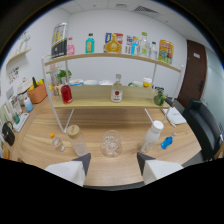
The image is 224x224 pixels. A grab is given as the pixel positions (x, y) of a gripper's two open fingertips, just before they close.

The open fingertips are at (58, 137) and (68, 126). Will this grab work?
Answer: No

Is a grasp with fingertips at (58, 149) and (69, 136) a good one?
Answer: No

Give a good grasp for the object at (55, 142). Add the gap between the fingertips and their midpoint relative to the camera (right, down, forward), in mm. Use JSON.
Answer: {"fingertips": [[49, 144], [61, 136]], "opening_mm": 60, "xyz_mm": [-212, 104, 265]}

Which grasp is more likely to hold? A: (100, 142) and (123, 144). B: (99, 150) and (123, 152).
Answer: A

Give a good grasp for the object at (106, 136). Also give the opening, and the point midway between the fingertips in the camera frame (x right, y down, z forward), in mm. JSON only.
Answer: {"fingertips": [[99, 142], [124, 144]], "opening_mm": 89, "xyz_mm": [0, 114, 302]}

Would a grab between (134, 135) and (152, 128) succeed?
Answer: No

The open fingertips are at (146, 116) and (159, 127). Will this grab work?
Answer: No

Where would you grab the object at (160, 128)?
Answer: [[146, 127], [161, 136]]

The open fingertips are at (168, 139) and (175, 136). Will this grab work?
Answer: Yes

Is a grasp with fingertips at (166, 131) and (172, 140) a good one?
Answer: No

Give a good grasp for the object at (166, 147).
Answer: [[170, 134], [174, 140]]

